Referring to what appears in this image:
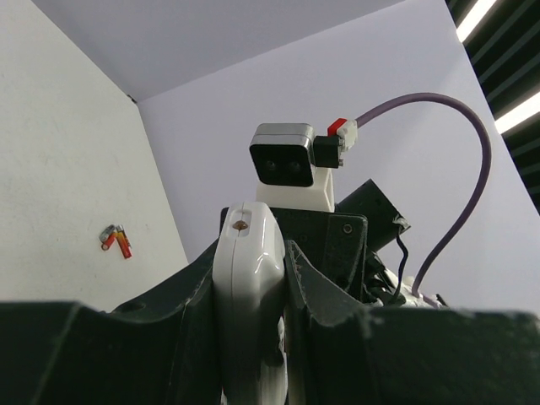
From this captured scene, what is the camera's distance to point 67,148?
47.6cm

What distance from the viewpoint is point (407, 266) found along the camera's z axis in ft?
2.705

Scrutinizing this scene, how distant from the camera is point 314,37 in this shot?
0.936m

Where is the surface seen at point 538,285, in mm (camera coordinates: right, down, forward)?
(675, 198, 818)

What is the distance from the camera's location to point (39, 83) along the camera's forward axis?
0.467 meters

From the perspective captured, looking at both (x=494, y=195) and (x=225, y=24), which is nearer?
(x=225, y=24)

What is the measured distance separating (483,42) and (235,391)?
2141 millimetres

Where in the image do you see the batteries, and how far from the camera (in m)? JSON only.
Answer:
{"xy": [125, 247], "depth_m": 0.524}

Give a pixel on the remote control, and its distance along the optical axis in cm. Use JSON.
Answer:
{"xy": [247, 278], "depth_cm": 9.2}

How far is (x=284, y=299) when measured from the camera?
104 millimetres

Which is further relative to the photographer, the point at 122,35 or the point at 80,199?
the point at 122,35

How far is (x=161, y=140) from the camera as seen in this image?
926 mm

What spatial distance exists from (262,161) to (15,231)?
27.3 centimetres

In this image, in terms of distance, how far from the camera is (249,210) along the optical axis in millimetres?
117

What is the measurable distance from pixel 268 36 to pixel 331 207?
0.770 meters

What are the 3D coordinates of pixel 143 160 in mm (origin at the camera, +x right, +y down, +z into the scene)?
(-295, -108, 780)

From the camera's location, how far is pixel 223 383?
4.12 inches

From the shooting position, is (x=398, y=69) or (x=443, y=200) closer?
(x=443, y=200)

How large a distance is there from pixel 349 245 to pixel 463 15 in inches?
72.34
